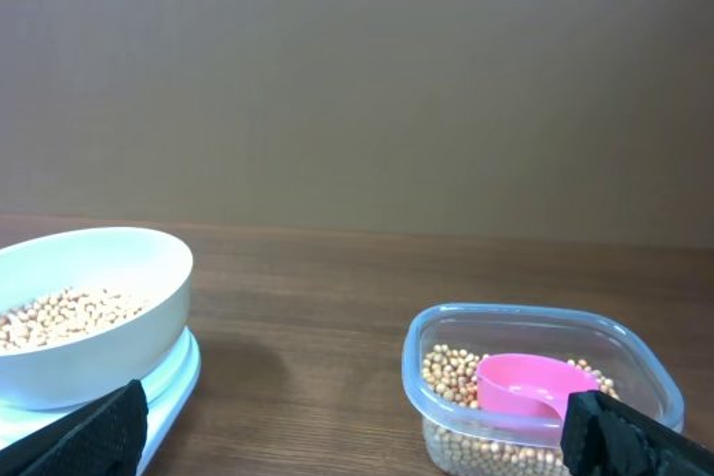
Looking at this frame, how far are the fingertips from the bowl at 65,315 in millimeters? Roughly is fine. 339 mm
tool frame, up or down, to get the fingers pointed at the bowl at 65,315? down
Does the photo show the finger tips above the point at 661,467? yes
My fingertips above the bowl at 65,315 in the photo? no
